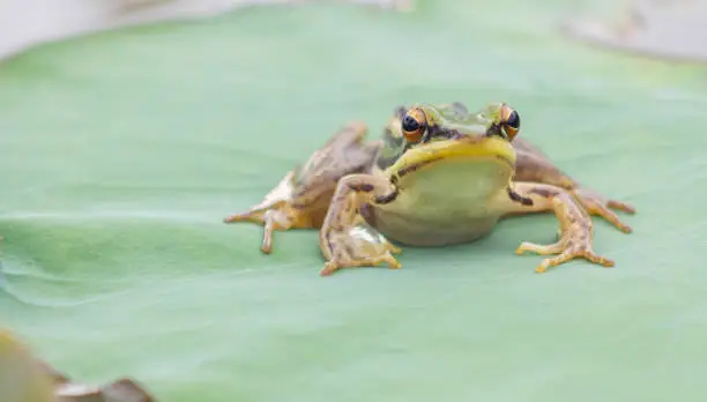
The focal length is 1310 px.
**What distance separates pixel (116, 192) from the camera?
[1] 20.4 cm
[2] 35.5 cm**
[1]

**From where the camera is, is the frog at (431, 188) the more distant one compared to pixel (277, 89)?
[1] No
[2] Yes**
[1]

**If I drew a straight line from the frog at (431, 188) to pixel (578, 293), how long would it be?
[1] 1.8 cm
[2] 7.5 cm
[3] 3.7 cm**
[3]

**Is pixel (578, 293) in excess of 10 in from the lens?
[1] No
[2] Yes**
[1]

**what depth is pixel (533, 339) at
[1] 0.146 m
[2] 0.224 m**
[1]

